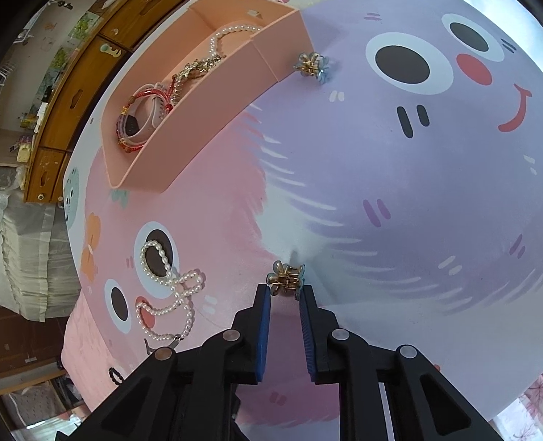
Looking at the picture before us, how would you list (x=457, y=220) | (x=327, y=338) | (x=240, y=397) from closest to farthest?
1. (x=327, y=338)
2. (x=457, y=220)
3. (x=240, y=397)

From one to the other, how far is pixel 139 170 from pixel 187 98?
0.198ft

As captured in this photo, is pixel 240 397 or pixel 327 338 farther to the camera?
pixel 240 397

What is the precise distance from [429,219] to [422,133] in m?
0.052

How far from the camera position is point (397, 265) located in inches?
4.26

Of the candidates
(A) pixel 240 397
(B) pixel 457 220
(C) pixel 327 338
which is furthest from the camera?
(A) pixel 240 397

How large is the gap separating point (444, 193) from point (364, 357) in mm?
100

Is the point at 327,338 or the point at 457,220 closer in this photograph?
the point at 327,338

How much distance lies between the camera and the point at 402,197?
0.109 metres

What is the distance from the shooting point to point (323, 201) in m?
0.126

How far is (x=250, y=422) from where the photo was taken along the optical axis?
0.138 m

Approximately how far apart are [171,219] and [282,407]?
17.6 centimetres

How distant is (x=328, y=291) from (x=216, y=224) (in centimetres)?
8.6

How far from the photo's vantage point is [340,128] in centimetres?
12.3

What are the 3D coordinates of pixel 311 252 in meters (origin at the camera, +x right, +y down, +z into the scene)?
(0.023, 0.019, 0.127)

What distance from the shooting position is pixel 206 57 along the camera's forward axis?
166 mm

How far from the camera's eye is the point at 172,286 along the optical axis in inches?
6.57

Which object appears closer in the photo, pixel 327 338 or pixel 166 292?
pixel 327 338

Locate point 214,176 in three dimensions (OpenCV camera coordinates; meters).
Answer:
(-0.041, -0.032, 0.154)

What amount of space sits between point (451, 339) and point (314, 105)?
175mm

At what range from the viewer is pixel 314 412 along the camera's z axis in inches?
4.69

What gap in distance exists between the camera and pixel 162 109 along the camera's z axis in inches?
6.62

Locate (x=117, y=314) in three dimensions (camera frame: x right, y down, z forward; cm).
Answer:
(-19.2, 11.0, 20.8)
